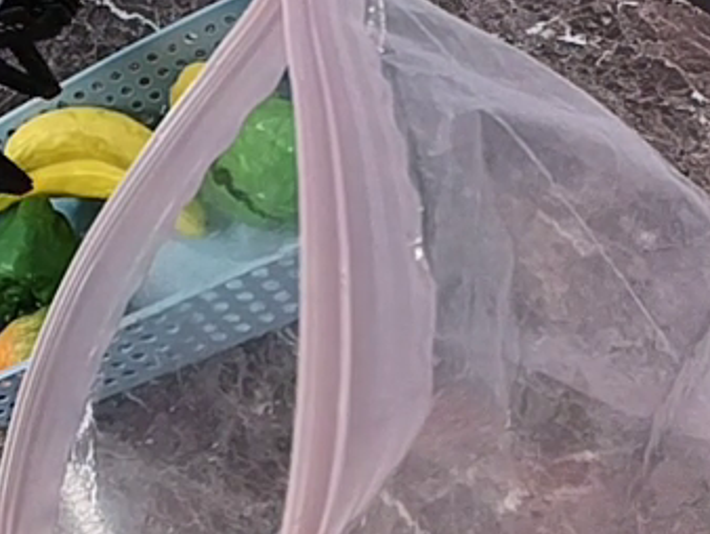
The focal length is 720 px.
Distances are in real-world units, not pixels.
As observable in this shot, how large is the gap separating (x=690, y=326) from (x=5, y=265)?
15.69 inches

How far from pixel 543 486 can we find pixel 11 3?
0.330 metres

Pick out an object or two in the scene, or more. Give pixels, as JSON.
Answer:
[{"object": "zipper", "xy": [318, 247]}]

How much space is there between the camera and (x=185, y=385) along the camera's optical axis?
421 millimetres

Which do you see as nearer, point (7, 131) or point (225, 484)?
point (225, 484)

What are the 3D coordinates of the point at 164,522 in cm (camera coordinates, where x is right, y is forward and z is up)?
(-10.5, 38.4, -14.7)

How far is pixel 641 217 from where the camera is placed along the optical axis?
39.0 cm

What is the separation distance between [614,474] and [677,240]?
0.133 m

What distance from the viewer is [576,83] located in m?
0.449

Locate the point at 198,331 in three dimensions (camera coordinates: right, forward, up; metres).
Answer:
(-0.086, 0.391, -0.036)

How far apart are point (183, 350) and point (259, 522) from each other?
0.108 meters

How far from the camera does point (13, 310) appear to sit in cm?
43.0

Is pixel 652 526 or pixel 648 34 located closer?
pixel 652 526

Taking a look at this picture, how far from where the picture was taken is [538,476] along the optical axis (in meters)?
0.345

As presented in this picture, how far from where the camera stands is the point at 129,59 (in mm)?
459

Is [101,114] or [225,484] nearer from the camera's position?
[225,484]

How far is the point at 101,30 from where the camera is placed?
0.615m

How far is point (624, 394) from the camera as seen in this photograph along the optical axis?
0.349m
